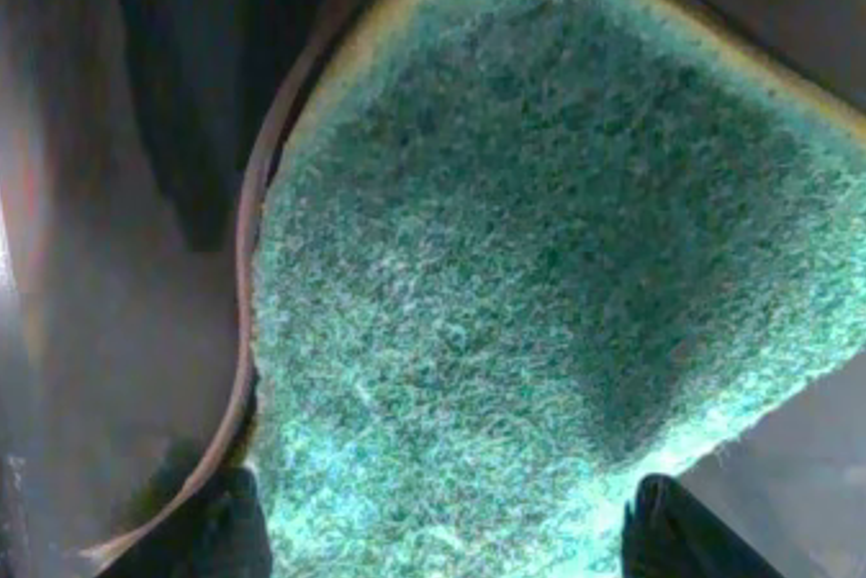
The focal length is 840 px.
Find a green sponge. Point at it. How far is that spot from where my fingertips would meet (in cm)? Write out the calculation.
Where the fingertips would meet: at (437, 517), depth: about 9.5 cm
Green sponge: at (594, 273), depth: about 8.4 cm
Ahead = object depth - fingertip depth = 8.4 - 9.5 = -1.1 cm
Right of the fingertips: about 1.6 cm
Down from the fingertips: about -2.9 cm
Distance = sqrt(ahead^2 + right^2 + down^2) = sqrt((-1.1)^2 + 1.6^2 + (-2.9)^2) = 3.5 cm
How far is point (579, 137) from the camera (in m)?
0.077
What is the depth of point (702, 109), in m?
0.076
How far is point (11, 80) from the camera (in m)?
0.095
